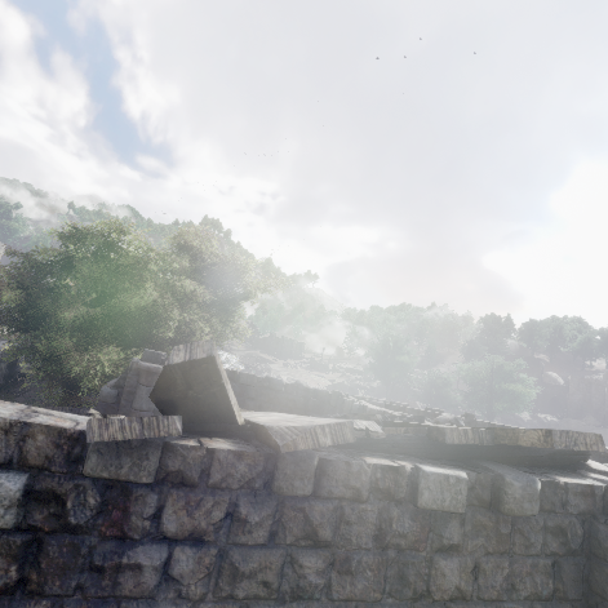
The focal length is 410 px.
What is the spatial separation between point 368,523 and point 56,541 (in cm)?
260

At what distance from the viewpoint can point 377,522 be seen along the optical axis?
4045 millimetres

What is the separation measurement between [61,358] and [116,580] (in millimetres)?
12039

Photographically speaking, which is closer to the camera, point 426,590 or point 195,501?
point 195,501

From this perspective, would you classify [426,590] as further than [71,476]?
Yes

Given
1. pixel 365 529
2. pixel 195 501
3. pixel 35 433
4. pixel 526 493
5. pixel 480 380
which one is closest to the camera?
pixel 35 433

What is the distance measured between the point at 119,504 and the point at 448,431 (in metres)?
3.33

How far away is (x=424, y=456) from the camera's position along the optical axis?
487cm

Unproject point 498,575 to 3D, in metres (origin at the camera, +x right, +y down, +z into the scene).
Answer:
(1.97, 2.72, 4.39)

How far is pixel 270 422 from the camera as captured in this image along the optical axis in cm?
421

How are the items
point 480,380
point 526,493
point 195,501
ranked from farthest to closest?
point 480,380, point 526,493, point 195,501

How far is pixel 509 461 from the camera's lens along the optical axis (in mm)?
5235

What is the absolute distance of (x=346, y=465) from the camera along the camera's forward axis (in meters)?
4.01

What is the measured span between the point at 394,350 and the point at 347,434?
74.8 m

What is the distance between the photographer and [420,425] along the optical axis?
514 centimetres

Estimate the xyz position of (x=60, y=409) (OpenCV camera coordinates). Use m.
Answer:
(-4.00, 1.72, 6.90)

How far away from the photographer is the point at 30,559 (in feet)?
10.4

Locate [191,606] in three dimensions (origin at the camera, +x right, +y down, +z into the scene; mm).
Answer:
(-902, 2416, 3507)

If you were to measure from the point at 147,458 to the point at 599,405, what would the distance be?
78.6 metres

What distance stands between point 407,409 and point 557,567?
34.1ft

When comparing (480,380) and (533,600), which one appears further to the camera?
(480,380)

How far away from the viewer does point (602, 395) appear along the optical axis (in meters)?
65.1

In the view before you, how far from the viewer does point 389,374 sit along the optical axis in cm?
7579
